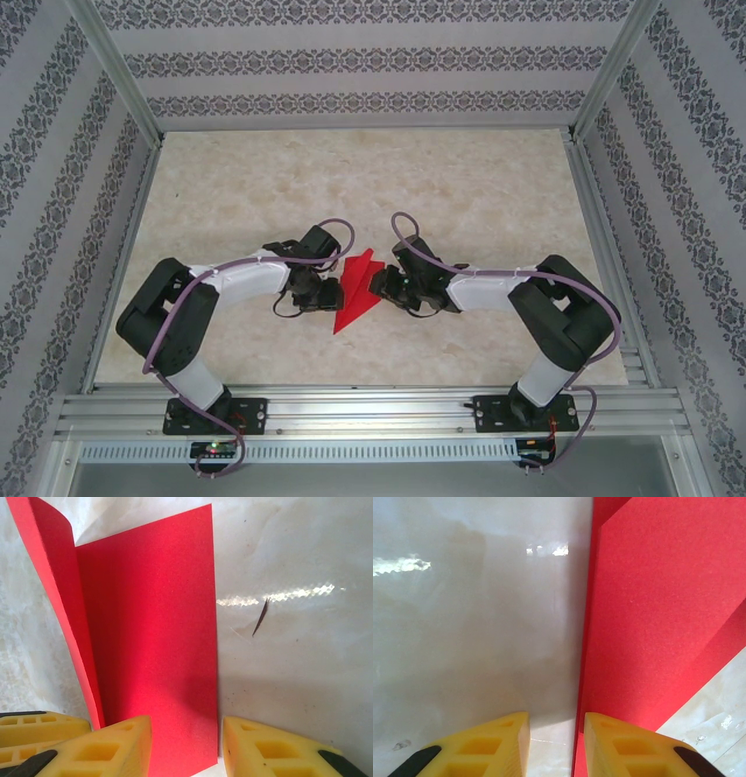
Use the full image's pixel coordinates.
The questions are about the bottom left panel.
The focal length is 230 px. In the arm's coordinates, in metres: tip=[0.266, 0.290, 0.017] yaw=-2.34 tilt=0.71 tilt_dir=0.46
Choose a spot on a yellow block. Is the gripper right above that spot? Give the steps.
Yellow block: pixel (35, 730)
Spot straight below the gripper: (196, 720)
Offset right in the picture ≈ -0.107 m
Offset up in the picture ≈ -0.036 m
Picture right, in the arm's axes = (cos(yaw), sin(yaw)) = (cos(-2.34), sin(-2.34)) = (-0.696, -0.718)
Picture up, in the arm's axes = (-sin(yaw), cos(yaw)) = (0.718, -0.696)
Move = offset right × picture right + offset up × picture up = -0.107 × (-0.696, -0.718) + (-0.036) × (0.718, -0.696) = (0.049, 0.102) m
Goal = tip + move = (0.266, 0.290) + (0.049, 0.102) = (0.315, 0.392) m
Distance to move = √(0.049² + 0.102²) = 0.113 m
Lined up (within 0.02 m)? 0.113 ≥ 0.02, so no
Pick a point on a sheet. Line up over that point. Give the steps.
Sheet: pixel (158, 648)
Spot straight below the gripper: (196, 720)
Offset right in the picture ≈ -0.020 m
Offset up in the picture ≈ 0.029 m
Picture right, in the arm's axes = (cos(yaw), sin(yaw)) = (cos(-2.34), sin(-2.34)) = (-0.696, -0.718)
Picture up, in the arm's axes = (-sin(yaw), cos(yaw)) = (0.718, -0.696)
Move = offset right × picture right + offset up × picture up = -0.020 × (-0.696, -0.718) + 0.029 × (0.718, -0.696) = (0.035, -0.006) m
Goal = tip + move = (0.266, 0.290) + (0.035, -0.006) = (0.301, 0.284) m
Distance to move = √(0.035² + (-0.006)²) = 0.036 m
Lined up before moving (within 0.02 m)? 0.036 ≥ 0.02, so no
